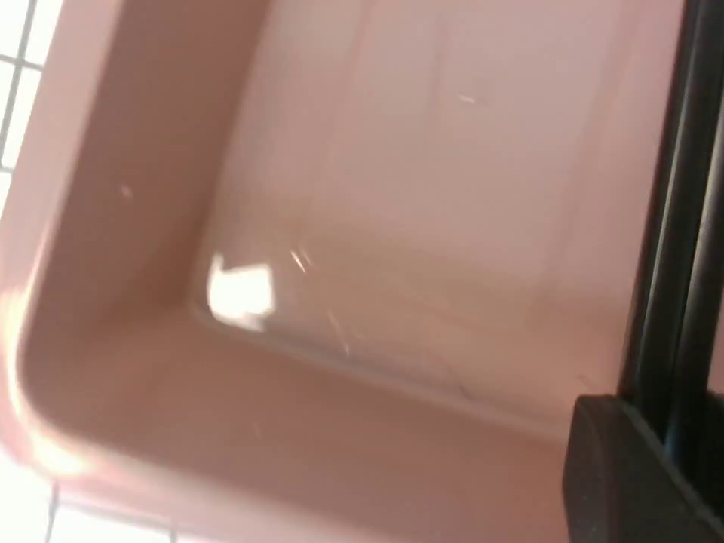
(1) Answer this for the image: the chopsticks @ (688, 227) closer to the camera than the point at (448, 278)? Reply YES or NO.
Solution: YES.
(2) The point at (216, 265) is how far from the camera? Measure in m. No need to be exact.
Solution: 0.27 m.
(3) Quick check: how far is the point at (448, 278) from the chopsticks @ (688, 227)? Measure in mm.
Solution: 162 mm.
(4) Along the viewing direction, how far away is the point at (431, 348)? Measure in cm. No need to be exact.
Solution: 27 cm.
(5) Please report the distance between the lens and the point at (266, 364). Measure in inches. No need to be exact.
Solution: 10 in.
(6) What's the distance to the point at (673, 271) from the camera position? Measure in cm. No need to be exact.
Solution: 11 cm.
